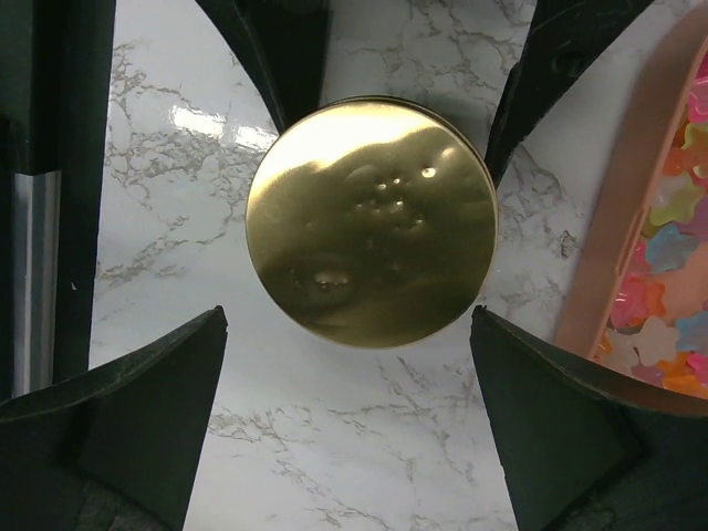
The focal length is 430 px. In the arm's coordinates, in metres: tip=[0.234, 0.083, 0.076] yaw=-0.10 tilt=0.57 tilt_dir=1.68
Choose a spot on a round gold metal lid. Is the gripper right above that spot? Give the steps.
Round gold metal lid: pixel (372, 215)
Spot straight below the gripper: (346, 327)
Offset right in the picture ≈ 0.009 m
Offset up in the picture ≈ 0.040 m
Picture right, in the arm's axes = (cos(yaw), sin(yaw)) = (cos(-0.10), sin(-0.10)) = (0.995, -0.100)
Picture up, in the arm's axes = (-sin(yaw), cos(yaw)) = (0.100, 0.995)
Move = offset right * picture right + offset up * picture up = 0.009 * (0.995, -0.100) + 0.040 * (0.100, 0.995) = (0.013, 0.039) m
Target = tip + move = (0.234, 0.083) + (0.013, 0.039) = (0.247, 0.122) m
Length of the move = sqrt(0.013^2 + 0.039^2) = 0.041 m
Lined up (within 0.02 m)? 0.041 >= 0.02, so no
